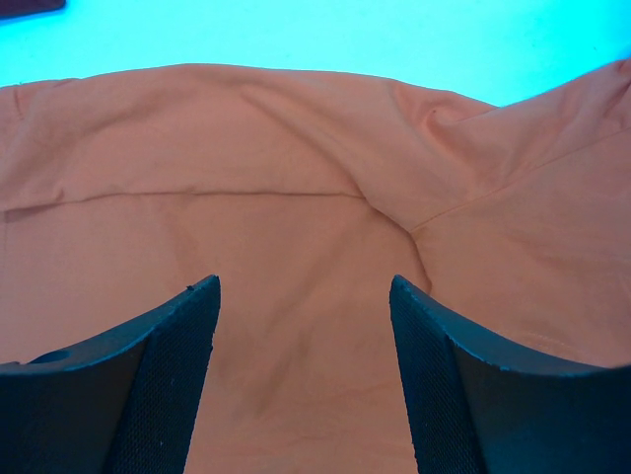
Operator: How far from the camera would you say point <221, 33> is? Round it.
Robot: Approx. 0.31 meters
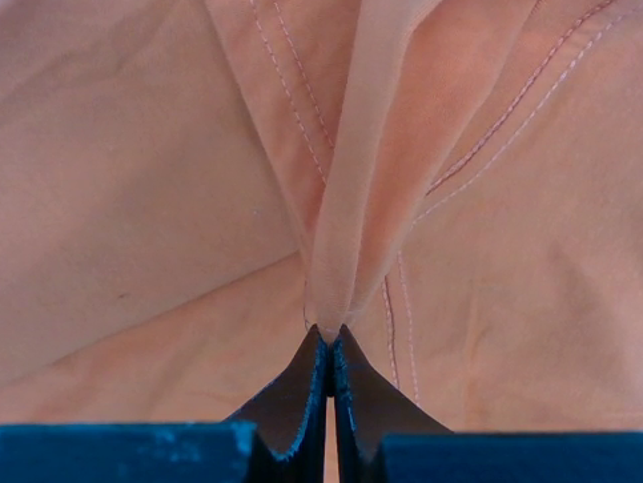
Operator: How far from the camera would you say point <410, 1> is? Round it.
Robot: Approx. 0.13 meters
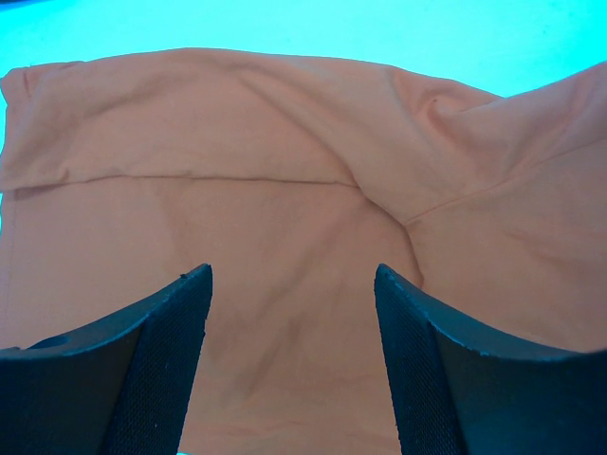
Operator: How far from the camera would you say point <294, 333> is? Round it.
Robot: Approx. 0.27 meters
